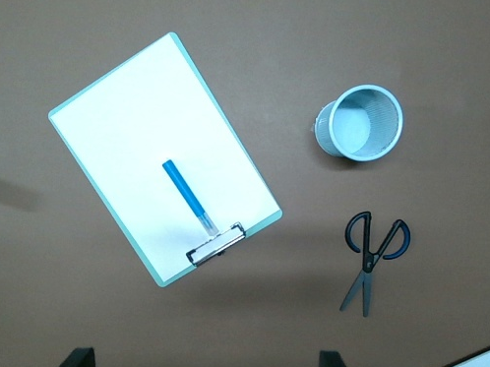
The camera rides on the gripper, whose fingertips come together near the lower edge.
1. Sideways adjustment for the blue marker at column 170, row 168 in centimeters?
7.9 to the left
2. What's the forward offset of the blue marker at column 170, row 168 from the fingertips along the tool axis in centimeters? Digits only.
40.0
